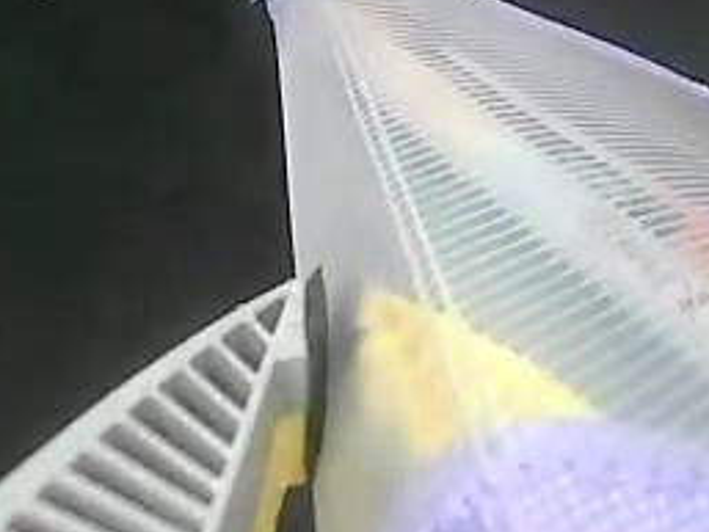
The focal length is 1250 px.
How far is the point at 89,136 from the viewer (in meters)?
0.281

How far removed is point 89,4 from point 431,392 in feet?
0.650

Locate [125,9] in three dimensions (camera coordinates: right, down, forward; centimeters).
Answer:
(-5.3, -5.9, 28.8)

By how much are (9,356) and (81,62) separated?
6.6cm

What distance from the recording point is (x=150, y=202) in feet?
0.922

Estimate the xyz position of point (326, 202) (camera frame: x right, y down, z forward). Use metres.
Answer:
(-0.004, -0.008, 0.165)

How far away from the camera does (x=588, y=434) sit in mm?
104

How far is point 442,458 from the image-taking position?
0.349ft

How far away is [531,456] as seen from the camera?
0.101 meters

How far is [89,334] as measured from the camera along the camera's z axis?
0.273m

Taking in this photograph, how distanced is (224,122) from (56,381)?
6.6cm

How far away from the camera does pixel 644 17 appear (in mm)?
314

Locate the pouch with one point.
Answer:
[663,288]

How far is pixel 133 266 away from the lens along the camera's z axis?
278 millimetres
